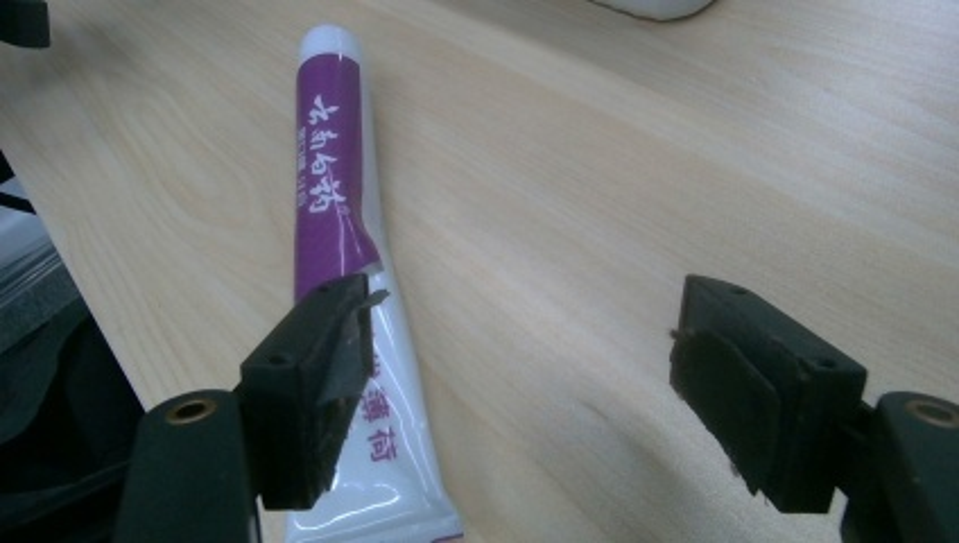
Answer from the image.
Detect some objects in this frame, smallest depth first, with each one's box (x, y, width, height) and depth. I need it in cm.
- purple white toothpaste tube: [285, 25, 176, 518], 11.7 cm
- black bag: [0, 299, 142, 244], 26.1 cm

